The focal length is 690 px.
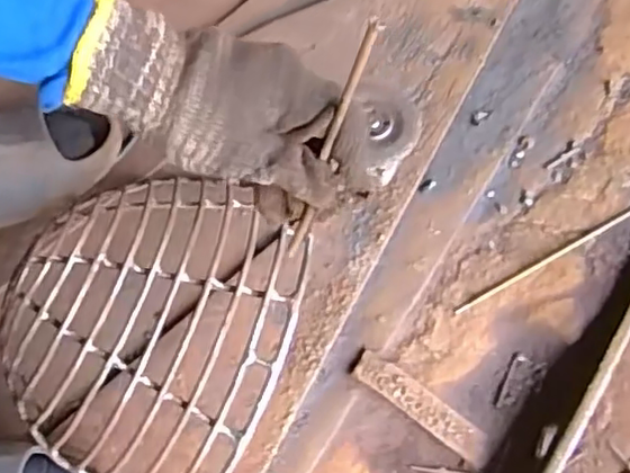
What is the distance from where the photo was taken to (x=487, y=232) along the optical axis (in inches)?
24.76

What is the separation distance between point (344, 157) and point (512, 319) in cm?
28.6

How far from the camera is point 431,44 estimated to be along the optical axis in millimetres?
659

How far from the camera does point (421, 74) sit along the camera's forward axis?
2.134 ft

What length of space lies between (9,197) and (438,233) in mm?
362

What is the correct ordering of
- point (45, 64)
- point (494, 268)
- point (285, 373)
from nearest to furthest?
1. point (45, 64)
2. point (285, 373)
3. point (494, 268)

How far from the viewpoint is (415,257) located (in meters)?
0.611

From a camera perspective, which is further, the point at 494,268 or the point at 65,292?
the point at 494,268

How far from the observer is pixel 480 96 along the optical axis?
2.193 ft

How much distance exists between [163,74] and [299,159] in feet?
0.281

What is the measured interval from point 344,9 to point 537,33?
19.5 cm

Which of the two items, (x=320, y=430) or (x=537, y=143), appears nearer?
(x=320, y=430)

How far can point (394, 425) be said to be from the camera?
0.578 metres

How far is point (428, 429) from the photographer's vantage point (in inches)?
22.35

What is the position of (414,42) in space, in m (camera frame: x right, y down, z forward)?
(0.094, -0.184, 0.661)

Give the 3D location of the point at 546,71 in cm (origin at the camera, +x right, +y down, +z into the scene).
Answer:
(22.5, -16.0, 68.2)

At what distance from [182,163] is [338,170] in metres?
0.087

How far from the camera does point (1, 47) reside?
0.333 metres

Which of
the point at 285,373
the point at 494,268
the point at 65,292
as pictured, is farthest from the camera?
the point at 494,268

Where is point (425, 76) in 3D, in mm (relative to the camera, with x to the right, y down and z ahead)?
(103, -149, 650)

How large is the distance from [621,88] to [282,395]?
44.2cm

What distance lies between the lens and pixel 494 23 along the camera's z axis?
2.165 ft
